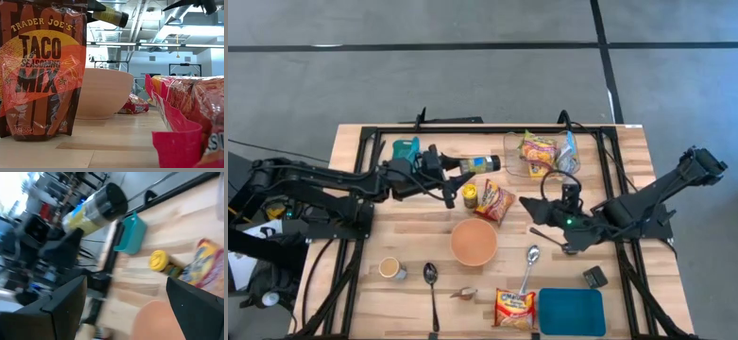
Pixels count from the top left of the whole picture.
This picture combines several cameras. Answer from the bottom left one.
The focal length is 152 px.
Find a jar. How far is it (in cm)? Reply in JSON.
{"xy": [95, 210], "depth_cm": 19.4}
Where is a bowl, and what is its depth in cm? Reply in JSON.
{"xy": [155, 321], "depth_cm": 36.1}
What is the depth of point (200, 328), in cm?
7.1
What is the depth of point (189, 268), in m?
0.315
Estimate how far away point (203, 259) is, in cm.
29.8
